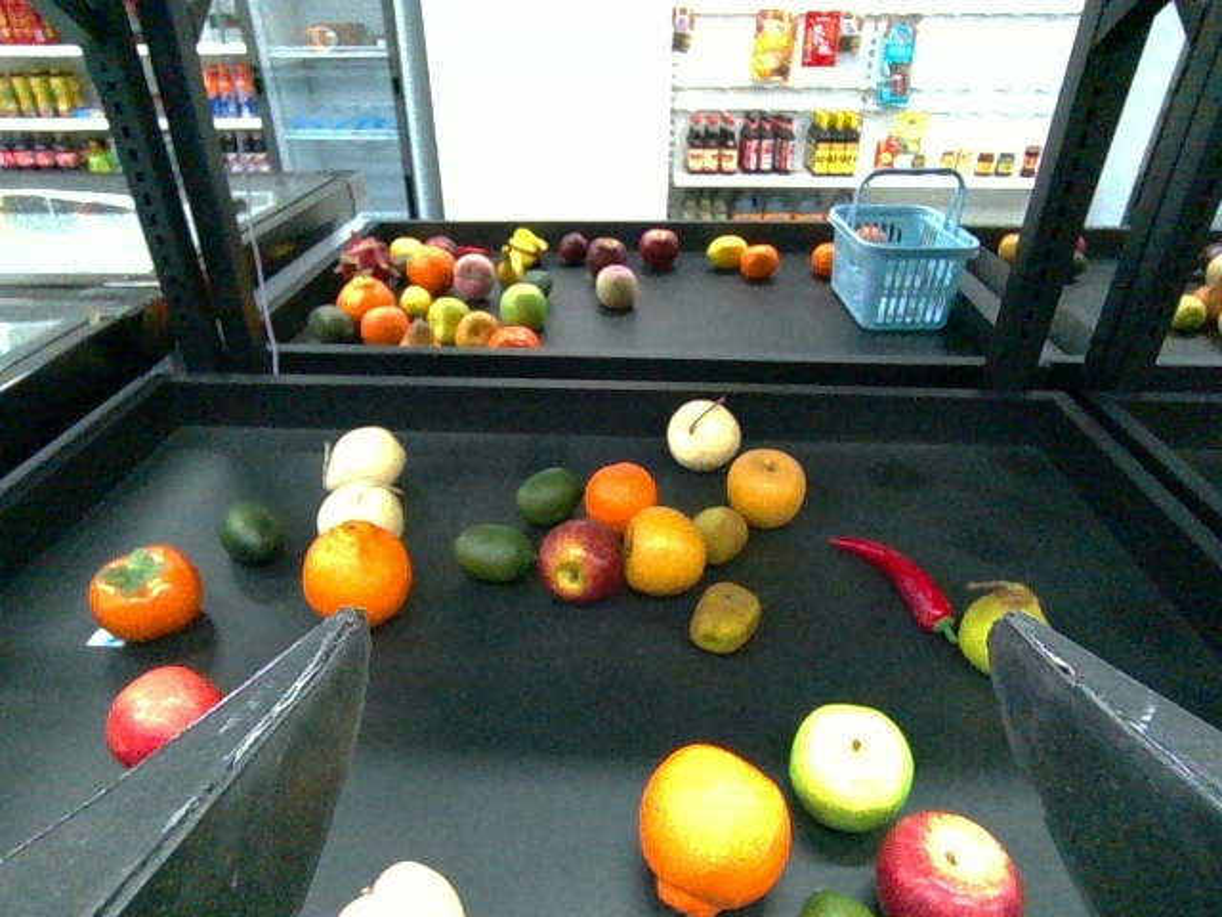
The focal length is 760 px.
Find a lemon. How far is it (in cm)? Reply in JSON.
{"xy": [1012, 597], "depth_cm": 63.8}
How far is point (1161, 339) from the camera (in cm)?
99.1
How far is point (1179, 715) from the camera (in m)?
0.075
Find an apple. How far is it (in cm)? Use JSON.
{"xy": [940, 864], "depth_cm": 45.0}
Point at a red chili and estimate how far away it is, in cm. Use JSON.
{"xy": [923, 593], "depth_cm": 71.0}
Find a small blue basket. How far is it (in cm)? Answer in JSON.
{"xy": [898, 281], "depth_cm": 136.8}
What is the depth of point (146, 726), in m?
0.523
